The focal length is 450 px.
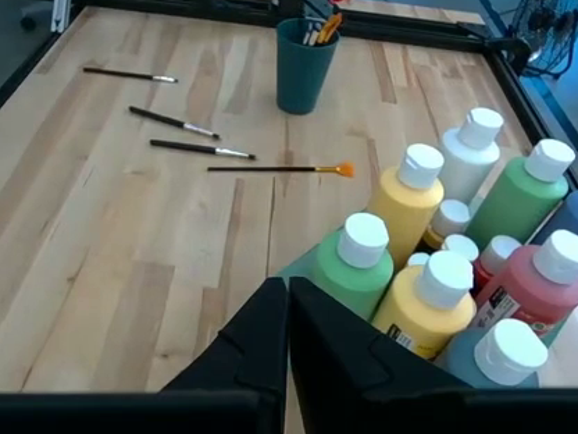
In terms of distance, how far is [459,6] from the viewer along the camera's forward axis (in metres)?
3.347

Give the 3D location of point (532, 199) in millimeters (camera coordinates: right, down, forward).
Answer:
(189, -13, 366)

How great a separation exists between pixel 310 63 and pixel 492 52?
1.405ft

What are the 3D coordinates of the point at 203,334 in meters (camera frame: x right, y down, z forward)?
(-0.075, 0.102, 0.386)

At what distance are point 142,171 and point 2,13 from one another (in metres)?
2.591

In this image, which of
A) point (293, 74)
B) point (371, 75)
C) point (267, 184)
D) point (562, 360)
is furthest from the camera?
point (371, 75)

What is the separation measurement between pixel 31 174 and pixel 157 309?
232 millimetres

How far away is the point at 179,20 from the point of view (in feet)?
2.576

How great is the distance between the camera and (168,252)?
44.1 cm

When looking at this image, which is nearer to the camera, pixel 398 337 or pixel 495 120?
pixel 398 337

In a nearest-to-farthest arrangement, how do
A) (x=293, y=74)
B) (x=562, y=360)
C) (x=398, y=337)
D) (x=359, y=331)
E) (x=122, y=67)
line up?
(x=359, y=331)
(x=398, y=337)
(x=562, y=360)
(x=293, y=74)
(x=122, y=67)

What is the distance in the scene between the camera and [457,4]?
3.368m

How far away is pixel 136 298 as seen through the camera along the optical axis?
400 mm

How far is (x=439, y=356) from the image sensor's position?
27.0 centimetres

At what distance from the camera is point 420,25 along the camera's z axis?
2.795ft

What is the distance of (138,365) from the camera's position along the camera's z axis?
0.358 meters

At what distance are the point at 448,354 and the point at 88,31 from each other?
728 millimetres

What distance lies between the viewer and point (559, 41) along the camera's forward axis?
2.559 metres

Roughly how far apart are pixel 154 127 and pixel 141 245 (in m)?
0.196

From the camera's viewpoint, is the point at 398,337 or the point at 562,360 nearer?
the point at 398,337

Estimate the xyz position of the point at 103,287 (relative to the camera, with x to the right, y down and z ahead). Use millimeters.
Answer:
(-171, 65, 402)

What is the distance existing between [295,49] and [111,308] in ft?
1.225
